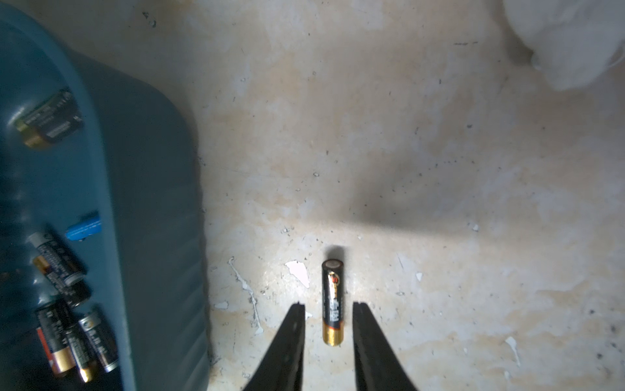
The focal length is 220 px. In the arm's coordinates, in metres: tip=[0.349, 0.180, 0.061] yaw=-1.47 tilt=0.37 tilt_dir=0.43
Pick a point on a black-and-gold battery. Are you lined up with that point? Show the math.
Black-and-gold battery: pixel (333, 287)
Where the gripper would land: (334, 275)
Error right in the picture ≈ 0.000 m
Error up in the picture ≈ -0.007 m
Picture right, in the arm's axes = (cos(yaw), sin(yaw)) = (cos(-1.47), sin(-1.47)) = (0.101, -0.995)
Picture up, in the arm's axes = (-sin(yaw), cos(yaw)) = (0.995, 0.101)
Move = error right × picture right + error up × picture up = 0.000 × (0.101, -0.995) + (-0.007) × (0.995, 0.101) = (-0.007, -0.001) m
New position = tip + move = (0.349, 0.180) + (-0.007, -0.001) = (0.342, 0.179) m
Length of the move = √((-0.007)² + (-0.001)²) = 0.007 m
Lined up (within 0.02 m)? 0.007 < 0.02, so yes
